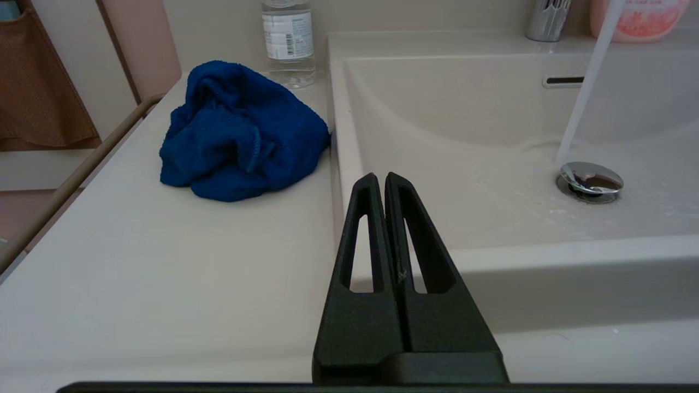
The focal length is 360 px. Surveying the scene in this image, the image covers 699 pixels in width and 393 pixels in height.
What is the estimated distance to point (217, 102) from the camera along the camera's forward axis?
0.970 ft

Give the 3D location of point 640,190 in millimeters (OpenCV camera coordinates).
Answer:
(356, -13, 430)

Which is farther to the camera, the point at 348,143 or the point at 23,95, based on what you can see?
the point at 23,95

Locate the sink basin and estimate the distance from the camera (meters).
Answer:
(491, 109), 0.474 meters

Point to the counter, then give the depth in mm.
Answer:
(164, 262), 251 mm

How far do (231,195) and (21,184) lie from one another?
0.648 meters

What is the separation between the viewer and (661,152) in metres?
0.478

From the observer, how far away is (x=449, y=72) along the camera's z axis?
453mm

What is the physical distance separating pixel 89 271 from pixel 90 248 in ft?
0.079

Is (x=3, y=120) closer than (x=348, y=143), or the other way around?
(x=348, y=143)

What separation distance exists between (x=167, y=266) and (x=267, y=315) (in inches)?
3.43

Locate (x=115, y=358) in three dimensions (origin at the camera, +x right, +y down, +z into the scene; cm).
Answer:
(-13.2, 8.9, 19.7)

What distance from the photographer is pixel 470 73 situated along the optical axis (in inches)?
17.92

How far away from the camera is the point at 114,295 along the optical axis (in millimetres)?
230

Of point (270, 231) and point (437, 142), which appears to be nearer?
point (270, 231)

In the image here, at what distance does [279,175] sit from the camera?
0.972 ft

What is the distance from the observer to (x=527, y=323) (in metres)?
0.200

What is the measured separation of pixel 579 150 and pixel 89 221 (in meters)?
0.579

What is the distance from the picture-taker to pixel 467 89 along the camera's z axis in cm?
46.2
